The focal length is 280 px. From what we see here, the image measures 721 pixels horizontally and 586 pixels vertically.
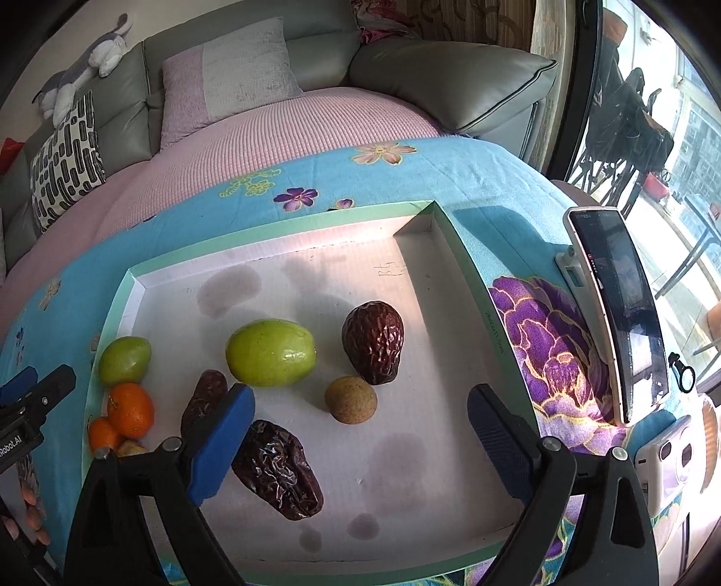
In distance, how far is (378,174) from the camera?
0.281 metres

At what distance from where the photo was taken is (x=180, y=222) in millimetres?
272

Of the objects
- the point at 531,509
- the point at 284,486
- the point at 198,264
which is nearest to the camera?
the point at 531,509

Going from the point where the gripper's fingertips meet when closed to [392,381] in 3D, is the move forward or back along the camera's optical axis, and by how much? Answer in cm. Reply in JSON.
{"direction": "forward", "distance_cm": 1.9}

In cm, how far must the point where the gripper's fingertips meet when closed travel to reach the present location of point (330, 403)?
2.0

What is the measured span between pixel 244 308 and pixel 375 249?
0.110m

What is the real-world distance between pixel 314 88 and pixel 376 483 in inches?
37.60

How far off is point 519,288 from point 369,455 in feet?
0.500

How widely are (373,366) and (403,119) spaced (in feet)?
1.481

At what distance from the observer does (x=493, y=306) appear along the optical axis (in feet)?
0.473

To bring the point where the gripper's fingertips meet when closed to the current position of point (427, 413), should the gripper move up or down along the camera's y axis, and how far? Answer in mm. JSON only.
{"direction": "down", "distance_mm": 21}

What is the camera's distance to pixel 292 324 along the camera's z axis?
0.479ft

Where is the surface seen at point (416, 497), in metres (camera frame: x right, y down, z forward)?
(0.030, 0.098, 0.118)

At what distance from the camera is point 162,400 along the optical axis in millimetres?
154

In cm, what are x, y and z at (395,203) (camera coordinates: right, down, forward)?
(2.8, -8.1, 19.9)

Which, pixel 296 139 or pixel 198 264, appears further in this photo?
pixel 296 139

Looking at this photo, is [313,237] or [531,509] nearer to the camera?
[531,509]

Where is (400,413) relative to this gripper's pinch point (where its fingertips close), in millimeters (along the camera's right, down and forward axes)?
(22, 20, 15)

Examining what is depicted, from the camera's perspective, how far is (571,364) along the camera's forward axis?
14.2 centimetres

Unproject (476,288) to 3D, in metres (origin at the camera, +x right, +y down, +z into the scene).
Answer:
(0.073, -0.013, 0.161)

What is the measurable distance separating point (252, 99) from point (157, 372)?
66.9 cm

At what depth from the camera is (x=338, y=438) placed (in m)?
0.139

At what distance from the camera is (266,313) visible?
188 mm

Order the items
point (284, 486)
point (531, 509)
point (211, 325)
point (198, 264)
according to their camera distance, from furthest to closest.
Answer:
point (198, 264)
point (211, 325)
point (284, 486)
point (531, 509)

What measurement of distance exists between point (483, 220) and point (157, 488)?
0.901ft

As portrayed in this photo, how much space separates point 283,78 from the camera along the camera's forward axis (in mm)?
494

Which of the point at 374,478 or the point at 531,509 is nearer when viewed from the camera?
the point at 531,509
